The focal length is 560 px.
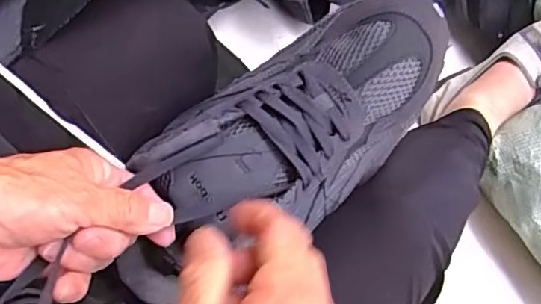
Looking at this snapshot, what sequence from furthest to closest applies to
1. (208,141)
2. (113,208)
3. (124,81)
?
(124,81), (208,141), (113,208)

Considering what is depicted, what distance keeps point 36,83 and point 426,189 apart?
28.6cm

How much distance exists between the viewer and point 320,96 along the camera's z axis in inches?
13.21

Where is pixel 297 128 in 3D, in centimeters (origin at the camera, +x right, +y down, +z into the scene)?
(1.6, -1.4, 33.3)

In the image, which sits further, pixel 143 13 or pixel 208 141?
pixel 143 13

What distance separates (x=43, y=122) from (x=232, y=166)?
0.123 m

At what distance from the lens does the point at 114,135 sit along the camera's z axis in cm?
36.0

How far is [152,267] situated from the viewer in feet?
1.184

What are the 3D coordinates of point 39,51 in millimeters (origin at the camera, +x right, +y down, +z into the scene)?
(-145, -63, 352)

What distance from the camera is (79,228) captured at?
28.4cm

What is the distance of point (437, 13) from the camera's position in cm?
35.9

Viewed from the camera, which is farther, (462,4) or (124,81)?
(462,4)

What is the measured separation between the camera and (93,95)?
0.352m

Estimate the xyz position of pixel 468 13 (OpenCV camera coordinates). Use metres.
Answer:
(0.272, -0.191, 0.775)

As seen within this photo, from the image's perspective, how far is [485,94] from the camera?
0.669 meters

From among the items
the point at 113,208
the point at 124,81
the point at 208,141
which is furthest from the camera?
the point at 124,81

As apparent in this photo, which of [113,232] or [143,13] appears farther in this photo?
[143,13]

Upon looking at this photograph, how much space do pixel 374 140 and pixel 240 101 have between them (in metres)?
0.091

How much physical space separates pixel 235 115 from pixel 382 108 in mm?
90

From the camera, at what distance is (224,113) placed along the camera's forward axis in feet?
1.099

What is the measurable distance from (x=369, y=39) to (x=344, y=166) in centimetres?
8.0

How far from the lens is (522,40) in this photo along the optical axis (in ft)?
2.182

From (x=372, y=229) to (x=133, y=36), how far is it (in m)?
0.198
